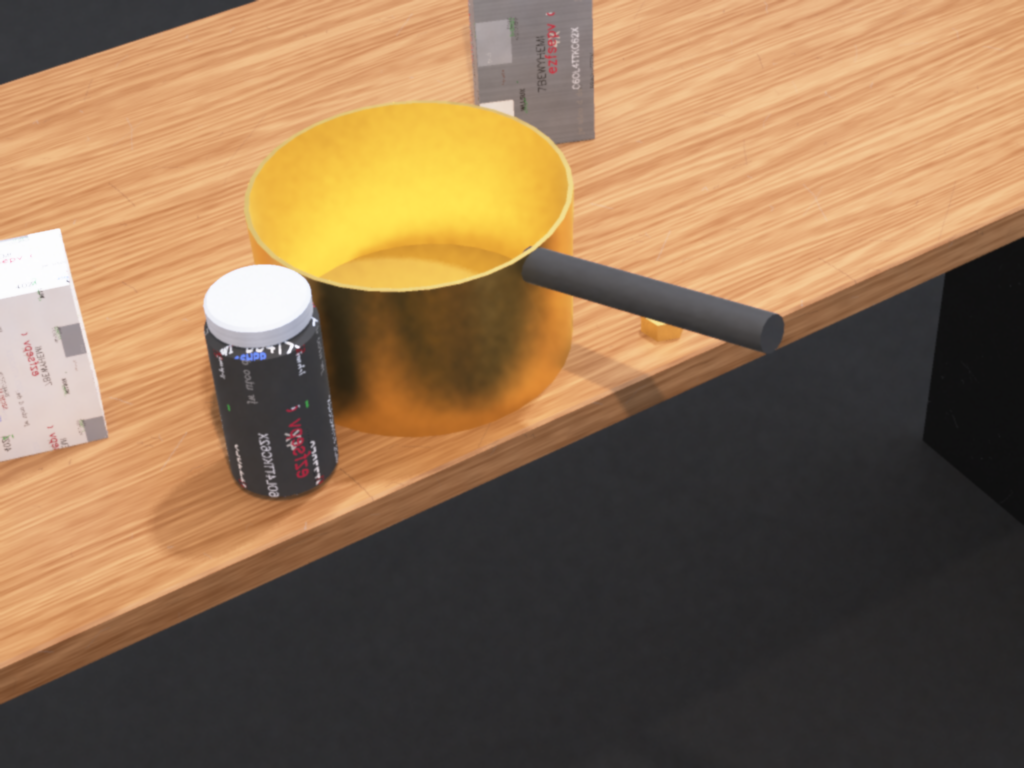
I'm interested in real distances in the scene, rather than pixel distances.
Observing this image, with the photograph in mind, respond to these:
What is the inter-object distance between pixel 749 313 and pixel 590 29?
1.294ft

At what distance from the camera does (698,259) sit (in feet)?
4.13

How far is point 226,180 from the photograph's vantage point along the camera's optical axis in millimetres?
1355

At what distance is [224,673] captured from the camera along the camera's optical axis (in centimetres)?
224.3

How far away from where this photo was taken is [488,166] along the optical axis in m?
1.23

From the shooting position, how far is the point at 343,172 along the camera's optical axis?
48.29 inches

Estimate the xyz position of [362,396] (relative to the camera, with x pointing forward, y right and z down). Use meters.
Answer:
(1.122, -0.090, 0.007)

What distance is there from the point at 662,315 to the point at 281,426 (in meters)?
0.23

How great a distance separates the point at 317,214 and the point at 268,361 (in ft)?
0.73

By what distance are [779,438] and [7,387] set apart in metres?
1.55

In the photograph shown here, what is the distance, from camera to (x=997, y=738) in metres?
2.12

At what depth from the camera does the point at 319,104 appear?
1.43 metres

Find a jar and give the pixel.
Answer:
(270, 380)

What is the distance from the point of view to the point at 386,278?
125.2 centimetres

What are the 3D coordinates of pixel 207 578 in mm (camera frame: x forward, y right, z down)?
(1063, -173, 110)

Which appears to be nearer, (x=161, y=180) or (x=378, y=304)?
(x=378, y=304)

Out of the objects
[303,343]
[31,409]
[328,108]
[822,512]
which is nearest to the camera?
[303,343]

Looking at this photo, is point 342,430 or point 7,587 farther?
point 342,430
